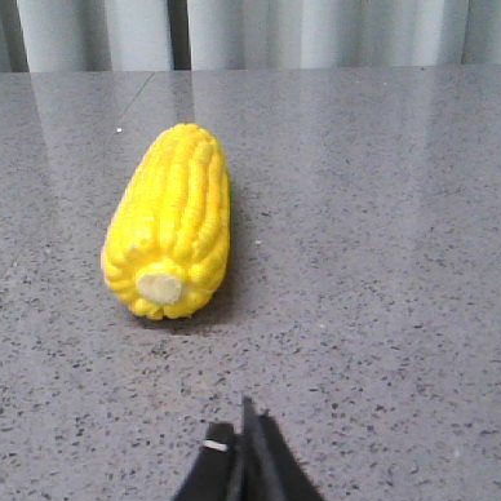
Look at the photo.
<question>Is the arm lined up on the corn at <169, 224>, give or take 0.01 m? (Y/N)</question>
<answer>N</answer>
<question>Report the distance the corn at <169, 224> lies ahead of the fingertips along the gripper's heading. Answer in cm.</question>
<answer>About 13.9 cm.</answer>
